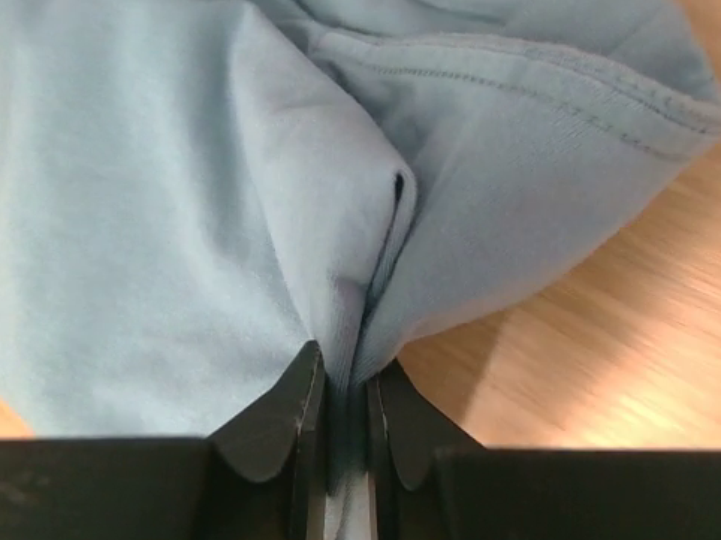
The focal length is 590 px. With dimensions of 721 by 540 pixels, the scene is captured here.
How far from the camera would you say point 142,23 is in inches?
7.70

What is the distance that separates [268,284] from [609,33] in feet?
0.41

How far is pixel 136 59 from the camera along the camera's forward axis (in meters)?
0.20

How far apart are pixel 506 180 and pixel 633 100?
0.04 meters

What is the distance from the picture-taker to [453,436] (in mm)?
87

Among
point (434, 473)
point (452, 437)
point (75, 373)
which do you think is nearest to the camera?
point (434, 473)

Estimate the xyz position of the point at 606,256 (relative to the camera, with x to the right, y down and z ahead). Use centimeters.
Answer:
(7.2, -0.4, 17.0)

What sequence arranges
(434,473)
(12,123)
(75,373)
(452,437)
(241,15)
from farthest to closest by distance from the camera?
(75,373)
(12,123)
(241,15)
(452,437)
(434,473)

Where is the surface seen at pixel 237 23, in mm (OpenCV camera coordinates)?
(-38, -76, 182)

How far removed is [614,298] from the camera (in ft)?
0.56

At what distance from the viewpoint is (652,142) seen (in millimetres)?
143

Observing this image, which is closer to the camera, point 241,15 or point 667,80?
point 667,80

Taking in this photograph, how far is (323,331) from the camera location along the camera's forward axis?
0.14 metres

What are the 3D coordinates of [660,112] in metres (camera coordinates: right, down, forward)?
(0.070, -0.037, 0.137)

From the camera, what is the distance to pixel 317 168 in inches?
6.30

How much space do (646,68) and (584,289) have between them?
63mm

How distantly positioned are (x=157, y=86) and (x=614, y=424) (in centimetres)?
18.5

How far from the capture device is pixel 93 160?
224 millimetres

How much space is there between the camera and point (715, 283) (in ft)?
0.53

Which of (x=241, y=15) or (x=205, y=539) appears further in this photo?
(x=241, y=15)

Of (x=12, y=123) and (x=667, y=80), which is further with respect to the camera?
(x=12, y=123)

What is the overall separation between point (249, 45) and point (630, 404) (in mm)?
160

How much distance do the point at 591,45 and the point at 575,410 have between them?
0.11 metres
